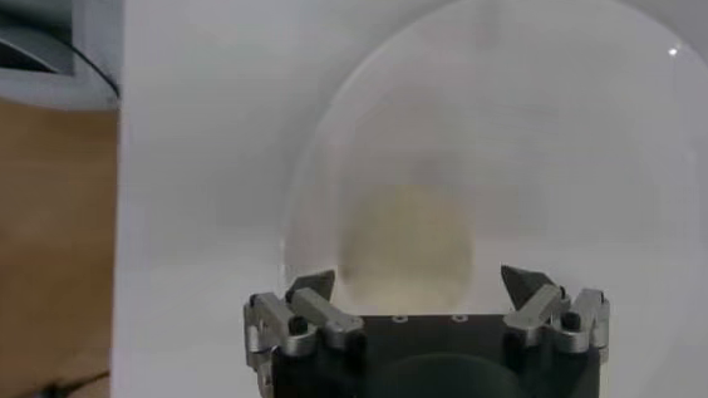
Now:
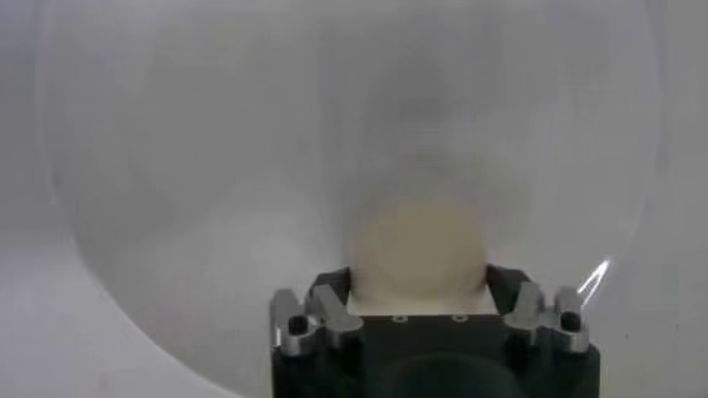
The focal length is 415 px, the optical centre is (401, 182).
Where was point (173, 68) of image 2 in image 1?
[385, 180]
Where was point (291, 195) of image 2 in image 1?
[446, 295]
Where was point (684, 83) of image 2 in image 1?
out of view
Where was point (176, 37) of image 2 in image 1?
[394, 156]
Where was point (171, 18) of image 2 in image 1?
[394, 142]
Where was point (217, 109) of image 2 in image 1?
[408, 217]
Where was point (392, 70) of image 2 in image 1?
[546, 209]
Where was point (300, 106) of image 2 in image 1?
[470, 224]
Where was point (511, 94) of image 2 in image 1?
[636, 244]
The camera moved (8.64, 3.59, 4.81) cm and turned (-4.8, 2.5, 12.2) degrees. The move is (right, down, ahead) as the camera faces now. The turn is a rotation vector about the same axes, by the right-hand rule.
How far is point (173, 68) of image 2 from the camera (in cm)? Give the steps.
Match in image 1: (385, 180)
Lens distortion: small
With the camera's turn undone = (385, 180) rotated by (4.8, -2.5, -12.2) degrees = (363, 151)
Parallax in x = 363 − 173 = 190 px
Pixels from centre = 363 − 401 = -38 px
Depth = (focal length × move right − pixels from centre × move ahead) / parallax = (415 × 8.64 − (-38) × 4.81) / 190 = (3585.6 − (-182.78)) / 190 = 3768.38 / 190 = 19.8 cm
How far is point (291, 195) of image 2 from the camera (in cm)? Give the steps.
Match in image 1: (446, 295)
Lens distortion: small
With the camera's turn undone = (446, 295) rotated by (4.8, -2.5, -12.2) degrees = (446, 248)
Parallax in x = 446 − 291 = 155 px
Pixels from centre = 446 − 401 = 45 px
Depth = (focal length × move right − pixels from centre × move ahead) / parallax = (415 × 8.64 − 45 × 4.81) / 155 = (3585.6 − 216.45) / 155 = 3369.15 / 155 = 21.7 cm
